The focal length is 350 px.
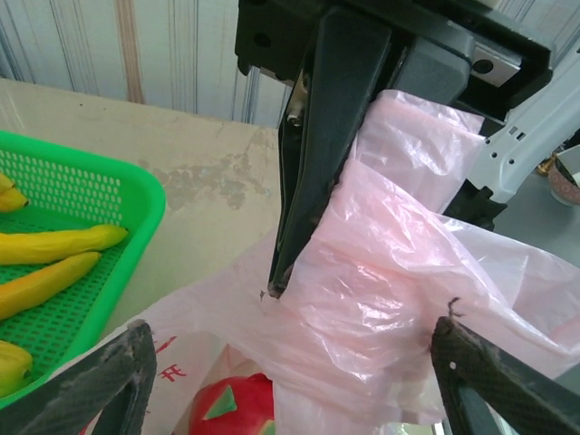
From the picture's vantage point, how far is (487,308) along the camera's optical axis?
90 millimetres

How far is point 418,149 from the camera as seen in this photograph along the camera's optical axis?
9.3 cm

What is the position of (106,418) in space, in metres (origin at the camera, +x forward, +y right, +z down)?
(0.080, -0.041, 0.046)

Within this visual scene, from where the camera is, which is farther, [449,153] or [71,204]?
[71,204]

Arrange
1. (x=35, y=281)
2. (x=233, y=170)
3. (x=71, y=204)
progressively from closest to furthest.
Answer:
(x=35, y=281) → (x=71, y=204) → (x=233, y=170)

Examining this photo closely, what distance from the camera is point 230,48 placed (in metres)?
0.621

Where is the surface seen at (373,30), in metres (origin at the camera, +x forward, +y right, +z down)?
(0.094, 0.024, -0.050)

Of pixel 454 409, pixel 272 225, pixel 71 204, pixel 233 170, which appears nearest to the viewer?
pixel 454 409

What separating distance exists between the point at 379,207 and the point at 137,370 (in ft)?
0.235

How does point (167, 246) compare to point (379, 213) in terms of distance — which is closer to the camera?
point (379, 213)

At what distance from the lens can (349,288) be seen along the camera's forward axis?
0.095m

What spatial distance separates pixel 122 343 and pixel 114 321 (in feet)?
1.102

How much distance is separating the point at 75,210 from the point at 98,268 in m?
0.081

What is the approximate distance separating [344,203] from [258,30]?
72mm

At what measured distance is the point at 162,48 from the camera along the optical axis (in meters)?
0.624

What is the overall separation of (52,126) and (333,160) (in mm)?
616

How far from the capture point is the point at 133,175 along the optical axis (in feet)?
1.274

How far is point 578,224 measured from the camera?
25.48 inches

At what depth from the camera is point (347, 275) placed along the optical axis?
0.309 feet

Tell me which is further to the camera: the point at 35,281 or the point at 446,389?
the point at 35,281

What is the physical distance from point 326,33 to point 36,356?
38.3 centimetres

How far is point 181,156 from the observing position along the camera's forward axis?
22.30 inches

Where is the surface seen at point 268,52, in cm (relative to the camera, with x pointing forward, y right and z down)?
(12.9, -0.6, -6.0)
